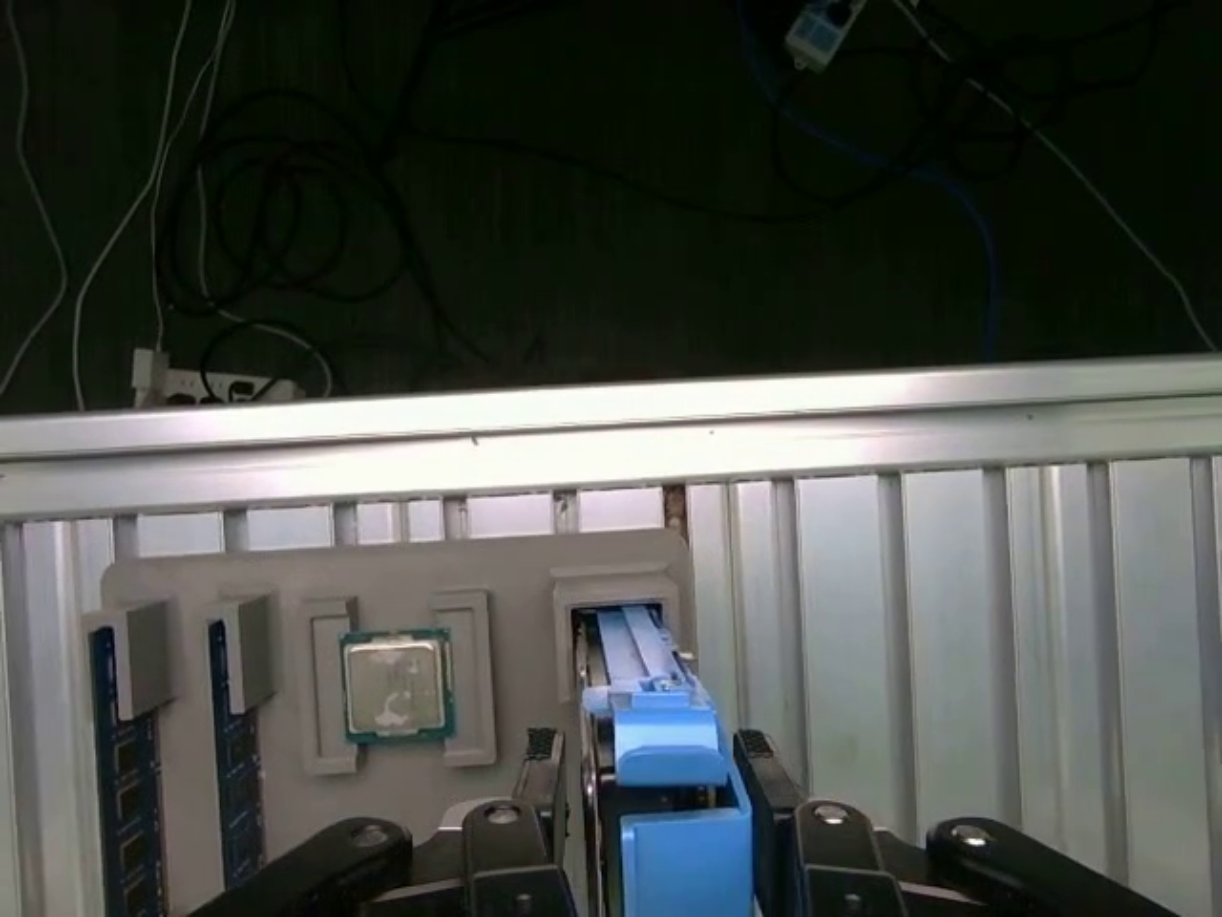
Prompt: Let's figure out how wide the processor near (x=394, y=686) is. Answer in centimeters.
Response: 3.6

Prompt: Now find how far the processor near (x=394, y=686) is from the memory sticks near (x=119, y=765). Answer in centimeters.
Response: 9.1

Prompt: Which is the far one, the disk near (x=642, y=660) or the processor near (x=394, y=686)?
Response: processor

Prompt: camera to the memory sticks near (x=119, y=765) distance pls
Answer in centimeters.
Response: 24.3

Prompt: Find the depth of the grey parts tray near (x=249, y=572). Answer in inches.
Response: 10.4

